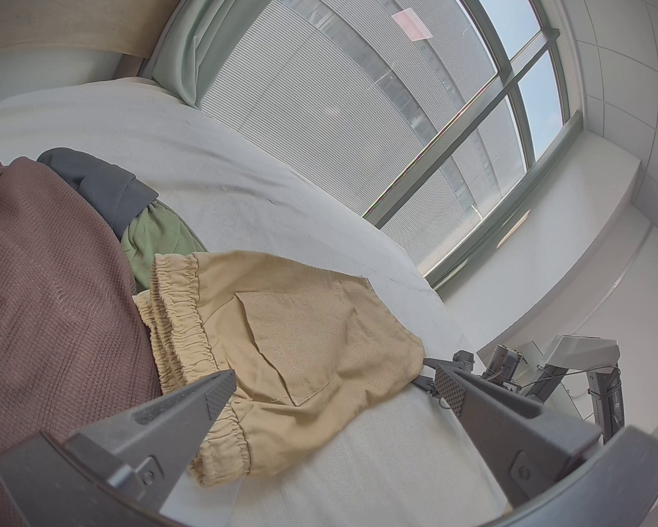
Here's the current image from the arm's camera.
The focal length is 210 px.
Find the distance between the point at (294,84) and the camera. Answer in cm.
It's roughly 88.1 cm from the lens.
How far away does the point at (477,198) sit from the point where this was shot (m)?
1.656 m.
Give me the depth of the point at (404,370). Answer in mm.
Its depth is about 333 mm.
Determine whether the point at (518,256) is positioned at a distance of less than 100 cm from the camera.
No
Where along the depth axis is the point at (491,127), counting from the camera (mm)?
Close to 1222 mm.
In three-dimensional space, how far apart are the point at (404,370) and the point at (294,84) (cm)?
Best guess: 126.4 cm.
